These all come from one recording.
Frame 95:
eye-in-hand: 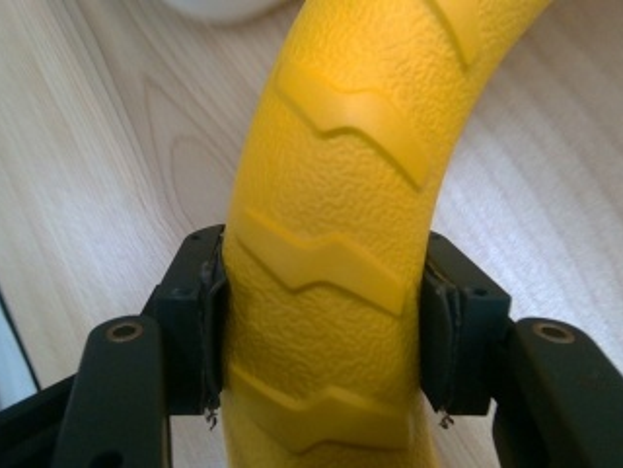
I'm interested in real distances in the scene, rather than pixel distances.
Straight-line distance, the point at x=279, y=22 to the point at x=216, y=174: 65 millimeters.
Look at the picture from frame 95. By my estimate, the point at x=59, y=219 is 172 millimeters from the camera.
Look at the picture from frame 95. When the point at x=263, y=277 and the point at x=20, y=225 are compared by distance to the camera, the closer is the point at x=263, y=277.
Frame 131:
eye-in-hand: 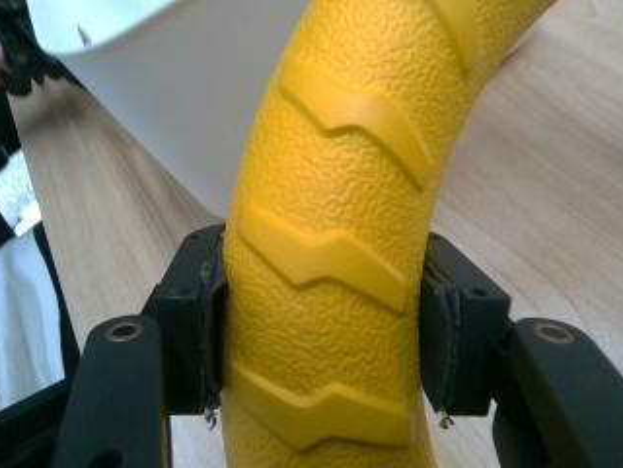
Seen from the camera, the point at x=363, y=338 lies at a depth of 70 millimeters.
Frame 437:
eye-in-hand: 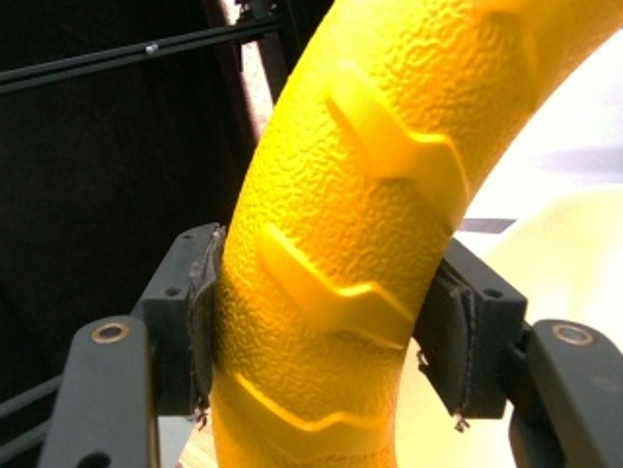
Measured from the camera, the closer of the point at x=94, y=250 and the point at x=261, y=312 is the point at x=261, y=312.
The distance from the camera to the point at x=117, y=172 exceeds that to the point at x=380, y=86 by 1014 millimeters.
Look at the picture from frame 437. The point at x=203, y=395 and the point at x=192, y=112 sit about 1256 millimeters from each other.
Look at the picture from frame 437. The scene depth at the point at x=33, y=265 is 965 millimeters.
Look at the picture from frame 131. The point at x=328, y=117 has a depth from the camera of 66 millimeters.
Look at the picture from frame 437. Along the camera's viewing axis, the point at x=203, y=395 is 75 millimeters out.
